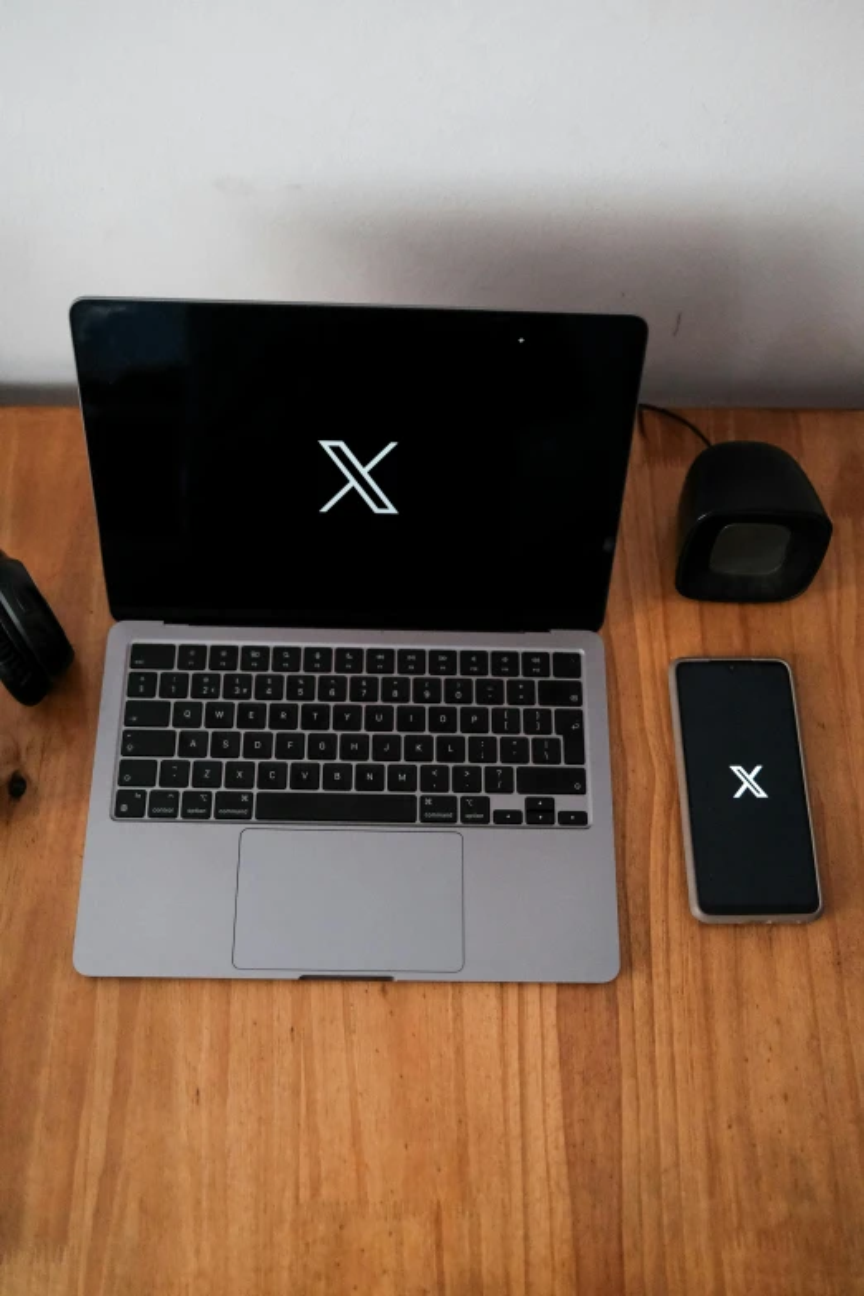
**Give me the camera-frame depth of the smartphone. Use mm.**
948 millimetres

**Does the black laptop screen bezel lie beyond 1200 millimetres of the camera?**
Nope

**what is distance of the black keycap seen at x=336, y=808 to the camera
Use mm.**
939 millimetres

